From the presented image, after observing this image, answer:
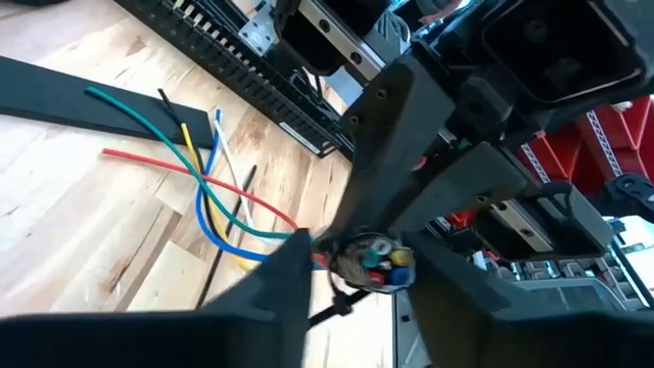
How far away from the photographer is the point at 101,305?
249 mm

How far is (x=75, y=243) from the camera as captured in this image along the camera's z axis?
9.99 inches

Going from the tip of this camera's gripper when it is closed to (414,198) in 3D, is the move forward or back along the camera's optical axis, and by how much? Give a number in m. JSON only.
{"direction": "forward", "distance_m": 0.024}

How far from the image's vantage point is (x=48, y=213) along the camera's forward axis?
0.818 feet

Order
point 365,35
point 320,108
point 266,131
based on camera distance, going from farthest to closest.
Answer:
point 320,108
point 266,131
point 365,35

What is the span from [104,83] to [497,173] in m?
0.367

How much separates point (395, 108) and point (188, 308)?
10.51 inches

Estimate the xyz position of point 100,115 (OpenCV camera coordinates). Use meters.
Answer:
(-0.214, -0.068, 0.307)

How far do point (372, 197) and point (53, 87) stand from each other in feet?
1.033

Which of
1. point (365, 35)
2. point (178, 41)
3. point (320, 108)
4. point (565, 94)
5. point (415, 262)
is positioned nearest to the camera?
point (415, 262)

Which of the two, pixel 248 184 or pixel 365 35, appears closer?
pixel 365 35

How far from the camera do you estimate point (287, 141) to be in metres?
0.532

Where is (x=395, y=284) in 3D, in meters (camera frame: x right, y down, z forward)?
(0.019, 0.027, 0.093)

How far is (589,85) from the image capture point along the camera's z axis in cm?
12.1

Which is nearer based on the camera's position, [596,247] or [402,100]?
[402,100]

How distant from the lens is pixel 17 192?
24.0 cm

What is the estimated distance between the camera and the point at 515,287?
6.7 centimetres

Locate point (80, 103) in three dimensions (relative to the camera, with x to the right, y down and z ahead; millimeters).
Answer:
(-226, -76, 296)

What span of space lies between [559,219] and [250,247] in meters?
0.305

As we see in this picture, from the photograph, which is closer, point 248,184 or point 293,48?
point 293,48

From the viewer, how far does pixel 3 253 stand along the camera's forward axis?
0.724 feet

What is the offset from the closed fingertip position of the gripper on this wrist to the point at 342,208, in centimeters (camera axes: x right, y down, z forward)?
(-0.5, -1.1, 2.0)

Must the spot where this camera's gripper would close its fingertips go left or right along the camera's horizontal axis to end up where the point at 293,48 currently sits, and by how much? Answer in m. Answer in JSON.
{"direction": "left", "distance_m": 0.028}

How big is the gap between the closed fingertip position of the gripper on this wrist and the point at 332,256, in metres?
0.015

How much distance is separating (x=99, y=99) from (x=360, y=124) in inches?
11.30

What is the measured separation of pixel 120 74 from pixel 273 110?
20.9 cm

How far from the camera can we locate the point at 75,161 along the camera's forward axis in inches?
11.00
